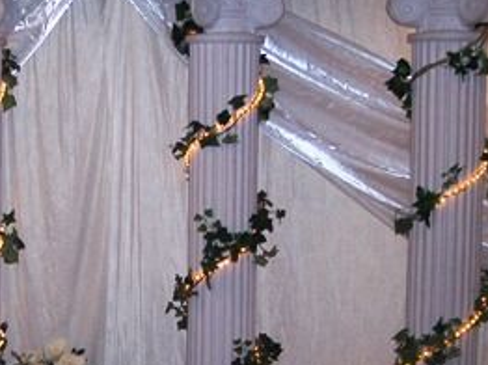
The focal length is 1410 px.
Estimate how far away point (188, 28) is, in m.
5.840
